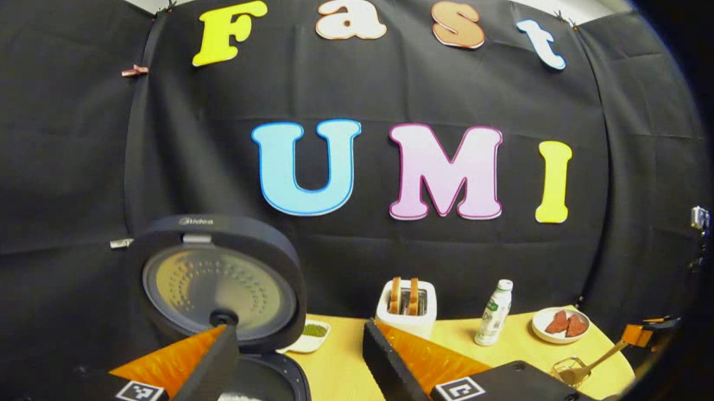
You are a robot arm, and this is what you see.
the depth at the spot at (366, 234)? 805 mm
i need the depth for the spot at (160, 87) 740 mm
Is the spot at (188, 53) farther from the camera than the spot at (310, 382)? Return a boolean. true
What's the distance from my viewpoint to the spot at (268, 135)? 783 mm
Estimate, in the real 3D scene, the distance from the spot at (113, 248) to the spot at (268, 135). 702 mm
